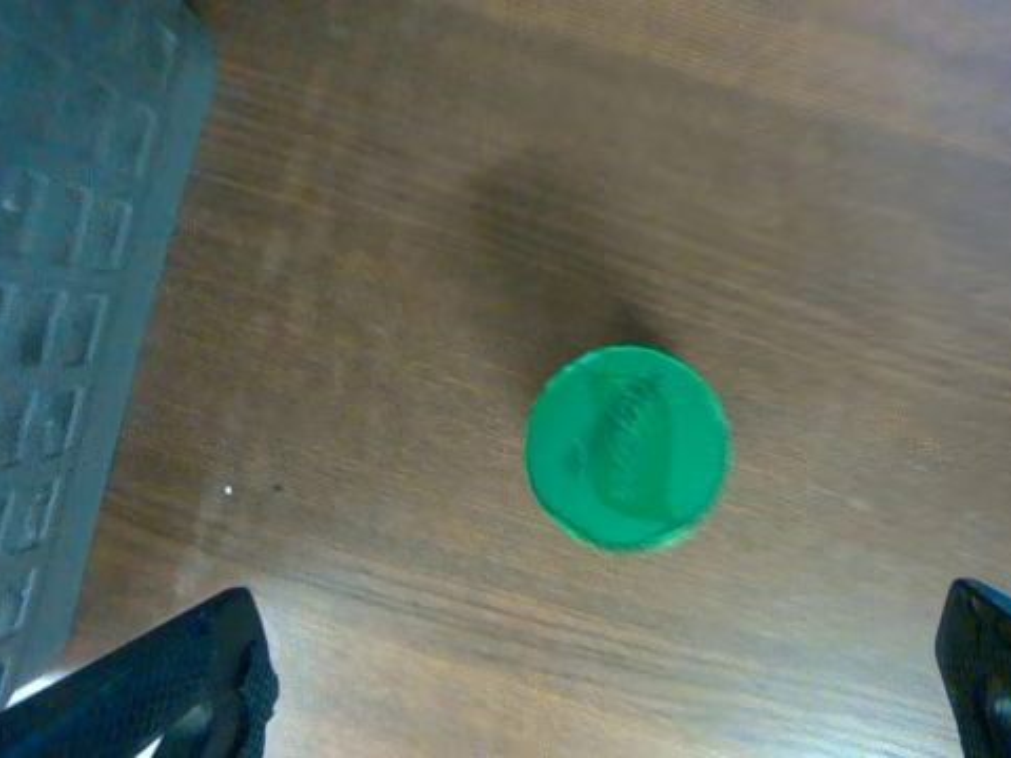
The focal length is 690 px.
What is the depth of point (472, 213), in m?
0.306
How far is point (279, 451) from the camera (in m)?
0.310
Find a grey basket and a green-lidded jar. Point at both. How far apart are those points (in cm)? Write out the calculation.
Grey basket: pixel (68, 76), depth ≈ 21.6 cm
Green-lidded jar: pixel (626, 439), depth ≈ 21.8 cm
Gap across the image ≈ 21.2 cm
Depth gap = 21.8 - 21.6 = 0.2 cm
Distance = √(gap across the image² + depth gap²) = √(21.2² + 0.2²) = 21.2 cm
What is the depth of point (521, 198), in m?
0.305
